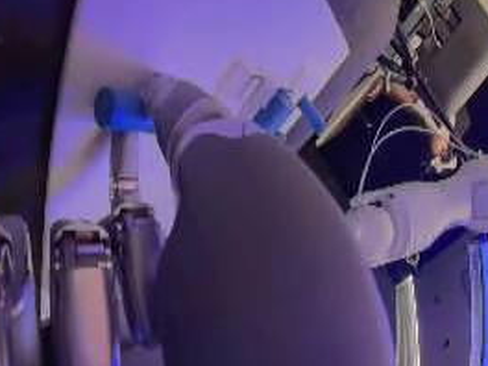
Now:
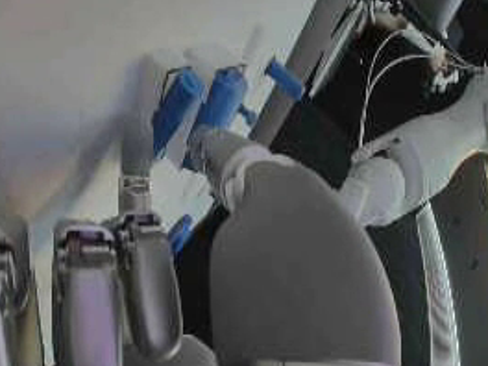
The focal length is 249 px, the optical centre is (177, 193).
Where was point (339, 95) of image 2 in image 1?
[342, 149]
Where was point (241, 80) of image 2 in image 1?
[288, 101]
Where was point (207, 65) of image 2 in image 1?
[274, 82]
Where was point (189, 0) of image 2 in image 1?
[273, 32]
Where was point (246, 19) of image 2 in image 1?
[298, 57]
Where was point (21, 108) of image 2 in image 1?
[169, 57]
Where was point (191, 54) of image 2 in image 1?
[263, 70]
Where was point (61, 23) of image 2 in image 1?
[212, 14]
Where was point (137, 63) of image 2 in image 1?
[233, 62]
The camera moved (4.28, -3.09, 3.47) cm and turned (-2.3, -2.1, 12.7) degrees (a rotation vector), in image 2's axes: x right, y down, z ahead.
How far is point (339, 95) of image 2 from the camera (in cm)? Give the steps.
In image 1: (342, 149)
Lens distortion: too large to triangulate
Depth by eye ≈ 192.6 cm
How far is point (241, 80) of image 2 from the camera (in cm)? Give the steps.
In image 1: (288, 101)
Lens distortion: too large to triangulate
Depth by eye ≈ 14.2 cm
